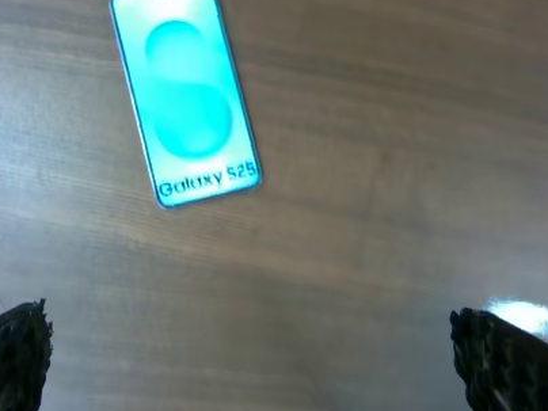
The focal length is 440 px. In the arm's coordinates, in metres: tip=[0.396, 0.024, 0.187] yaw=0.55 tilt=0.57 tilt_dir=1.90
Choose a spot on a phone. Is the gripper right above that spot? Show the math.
Phone: pixel (177, 59)
Where the gripper would land: (216, 254)
Offset right in the image ≈ -0.028 m
Offset up in the image ≈ 0.128 m
Image right, in the arm's axes = (cos(yaw), sin(yaw)) = (cos(0.55), sin(0.55)) = (0.853, 0.523)
Image up, in the arm's axes = (-sin(yaw), cos(yaw)) = (-0.523, 0.853)
Move = offset right * image right + offset up * image up = -0.028 * (0.853, 0.523) + 0.128 * (-0.523, 0.853) = (-0.091, 0.095) m
Target = tip + move = (0.396, 0.024) + (-0.091, 0.095) = (0.305, 0.119) m
Distance to move = sqrt((-0.091)^2 + 0.095^2) = 0.132 m
Lined up (within 0.02 m)? 0.132 >= 0.02, so no
